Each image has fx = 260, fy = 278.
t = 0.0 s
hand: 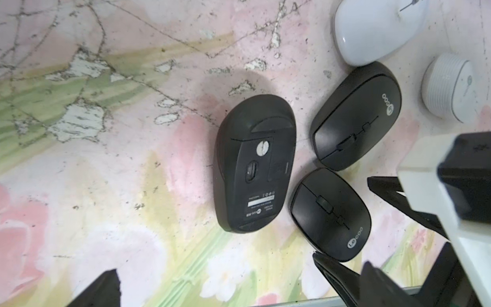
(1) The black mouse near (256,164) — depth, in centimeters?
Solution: 17.4
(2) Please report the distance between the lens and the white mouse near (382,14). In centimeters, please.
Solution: 20.2
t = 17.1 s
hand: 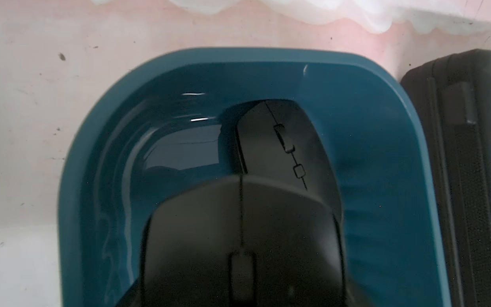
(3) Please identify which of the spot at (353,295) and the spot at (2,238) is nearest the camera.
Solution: spot at (353,295)
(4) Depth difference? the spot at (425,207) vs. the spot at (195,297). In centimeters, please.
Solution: 6.3
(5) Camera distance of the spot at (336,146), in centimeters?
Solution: 16.9
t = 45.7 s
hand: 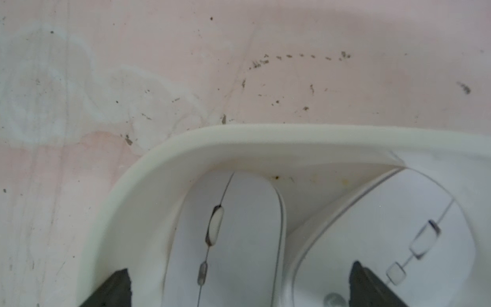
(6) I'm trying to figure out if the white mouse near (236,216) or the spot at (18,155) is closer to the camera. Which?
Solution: white mouse near (236,216)
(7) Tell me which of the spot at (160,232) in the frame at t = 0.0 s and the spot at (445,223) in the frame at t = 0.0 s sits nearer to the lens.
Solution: spot at (445,223) in the frame at t = 0.0 s
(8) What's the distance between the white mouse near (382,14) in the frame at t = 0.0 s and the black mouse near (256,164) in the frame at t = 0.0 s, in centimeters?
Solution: 15.0
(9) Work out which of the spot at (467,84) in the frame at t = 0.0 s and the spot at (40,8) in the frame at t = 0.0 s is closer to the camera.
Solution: spot at (40,8) in the frame at t = 0.0 s
